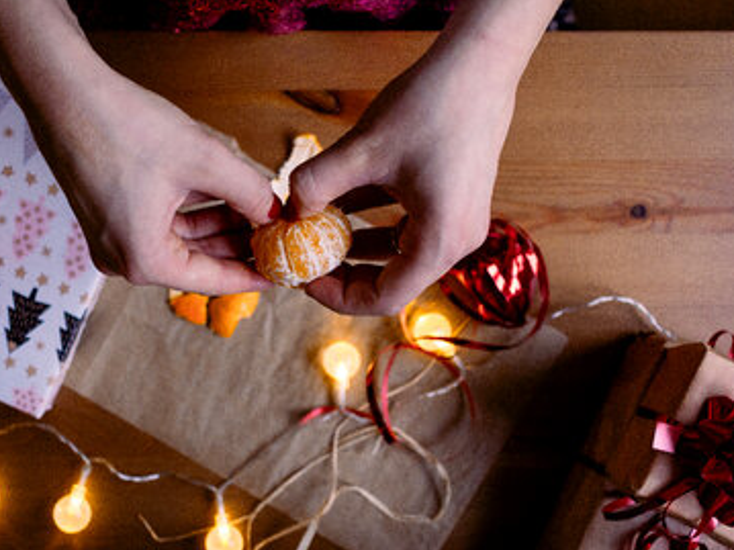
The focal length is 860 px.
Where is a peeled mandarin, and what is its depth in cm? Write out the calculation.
Location: (301, 246)
Edges: (256, 262), (350, 230)
Size in the image = sqrt((350 - 256)^2 + (262 - 230)^2) = 99 px
Physical size: about 4.9 cm
Distance = focal length * physical size / size in the image = 860 * 4.9 / 99 = 42.6 cm
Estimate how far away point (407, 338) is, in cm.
54.5
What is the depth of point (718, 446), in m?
0.437
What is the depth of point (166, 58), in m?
0.509
